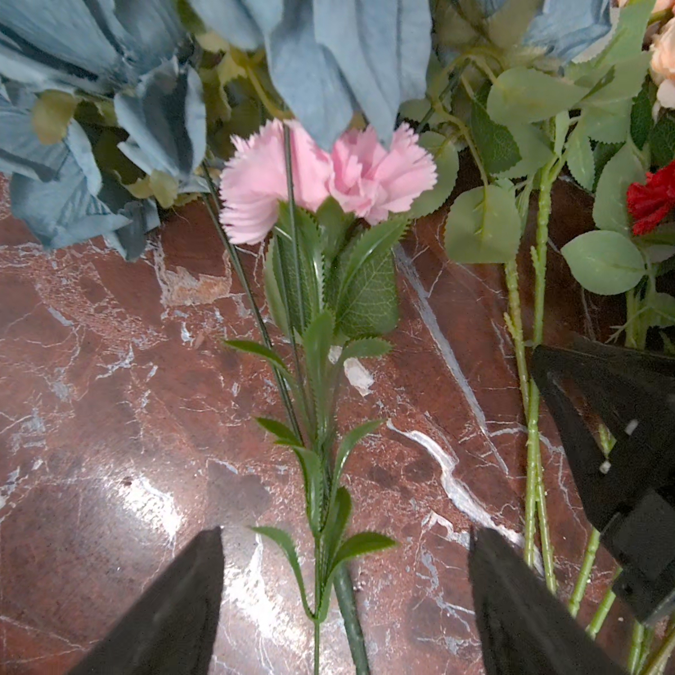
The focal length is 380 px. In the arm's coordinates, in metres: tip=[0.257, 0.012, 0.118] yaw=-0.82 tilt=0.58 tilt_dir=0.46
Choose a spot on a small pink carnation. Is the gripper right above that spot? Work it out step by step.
Small pink carnation: pixel (380, 181)
Spot straight below the gripper: (309, 454)
Gap right in the image ≈ 0.016 m
Gap up in the image ≈ 0.102 m
Image right, in the arm's axes = (cos(yaw), sin(yaw)) = (cos(-0.82), sin(-0.82)) = (0.682, -0.731)
Image up, in the arm's axes = (-sin(yaw), cos(yaw)) = (0.731, 0.682)
Move = gap right * image right + gap up * image up = 0.016 * (0.682, -0.731) + 0.102 * (0.731, 0.682) = (0.085, 0.058) m
Target = tip + move = (0.257, 0.012) + (0.085, 0.058) = (0.342, 0.070) m
Length of the move = sqrt(0.085^2 + 0.058^2) = 0.103 m
Lined up (within 0.02 m)? 0.103 >= 0.02, so no
